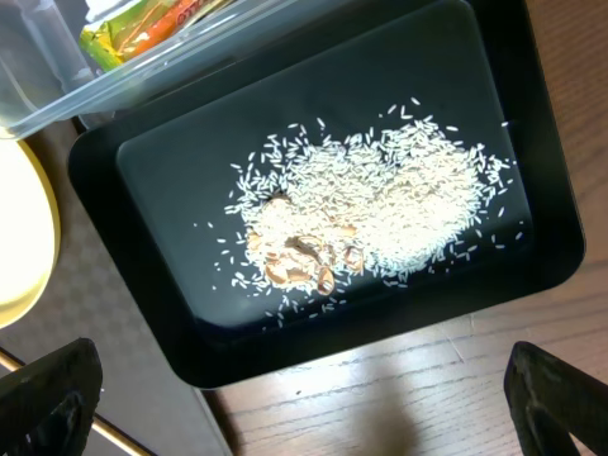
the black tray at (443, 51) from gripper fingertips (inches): 9
